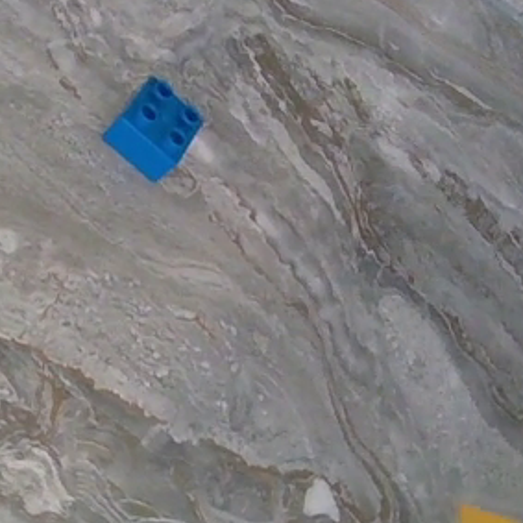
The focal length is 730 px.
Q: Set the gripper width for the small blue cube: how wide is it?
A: 1.2 inches
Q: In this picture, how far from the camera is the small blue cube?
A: 12.4 inches
